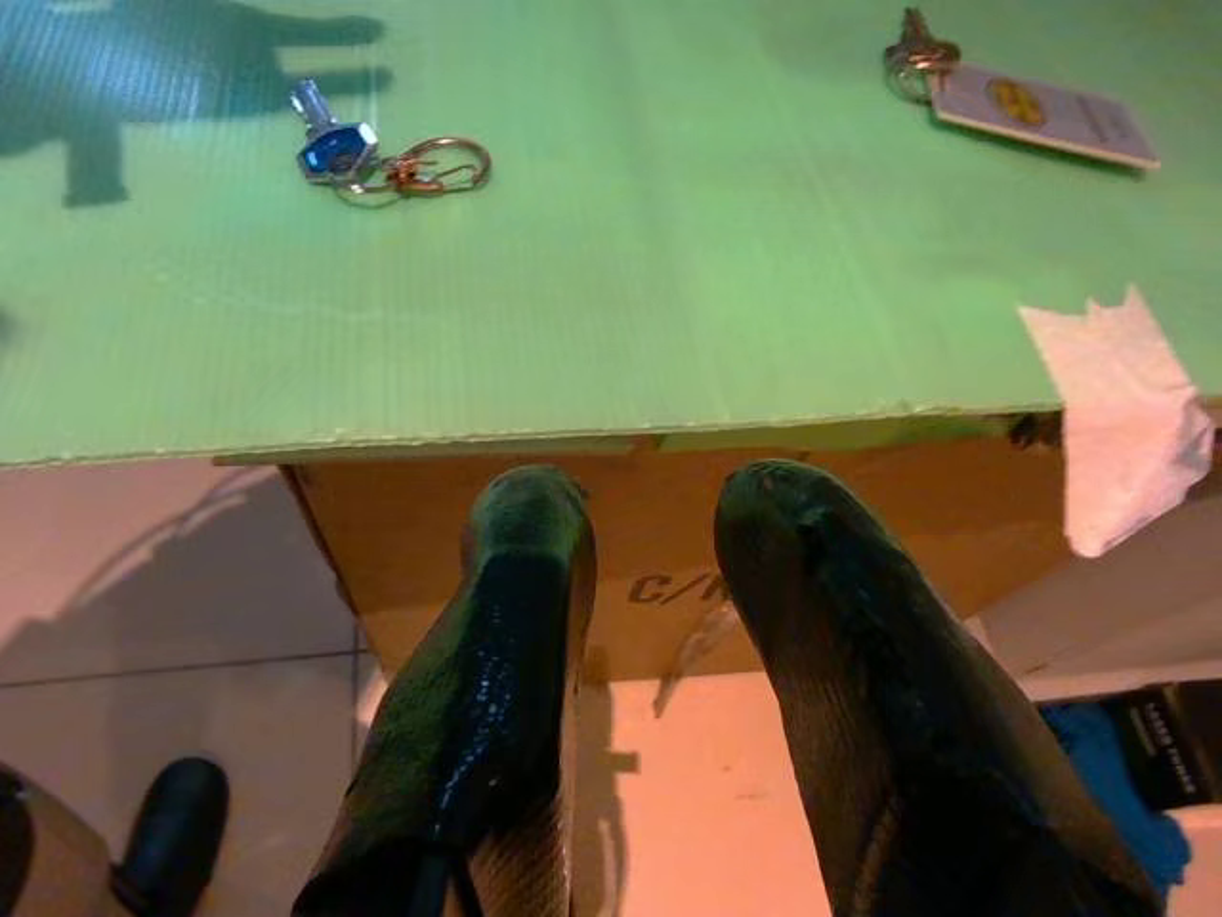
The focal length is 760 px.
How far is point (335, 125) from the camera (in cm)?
21.4
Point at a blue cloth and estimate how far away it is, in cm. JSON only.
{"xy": [1165, 864], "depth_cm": 67.4}
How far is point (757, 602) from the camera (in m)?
0.093
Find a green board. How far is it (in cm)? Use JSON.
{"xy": [718, 237], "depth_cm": 21.9}
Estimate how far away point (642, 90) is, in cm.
25.0
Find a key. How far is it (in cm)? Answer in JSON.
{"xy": [337, 153], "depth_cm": 20.8}
